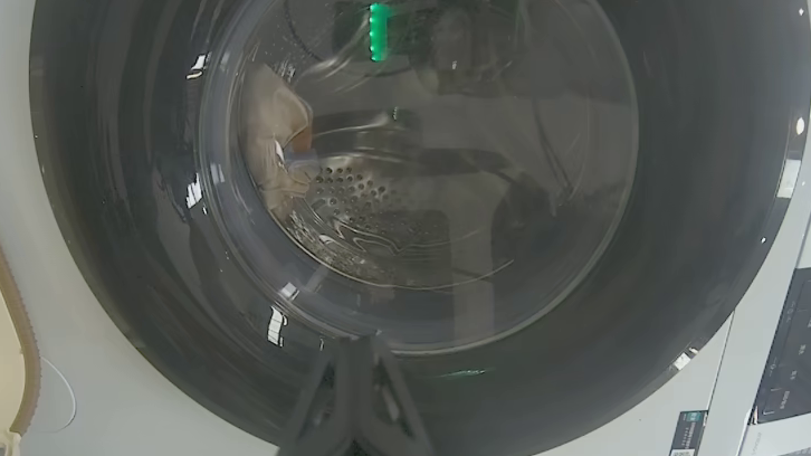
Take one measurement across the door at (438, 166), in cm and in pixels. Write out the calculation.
True size: about 44.7 cm
Edge pixels: (40, 166), (781, 166)
Size in the image = 781 - 40 = 741 px
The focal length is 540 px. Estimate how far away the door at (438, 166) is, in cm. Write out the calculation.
Distance = focal length * true size / size in the image = 540 * 44.7 / 741 = 32.6 cm
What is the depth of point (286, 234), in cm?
41.8
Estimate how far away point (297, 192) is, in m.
0.404
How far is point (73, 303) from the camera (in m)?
0.441
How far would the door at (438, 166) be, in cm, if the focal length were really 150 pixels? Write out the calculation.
Distance = focal length * true size / size in the image = 150 * 44.7 / 741 = 9.0 cm
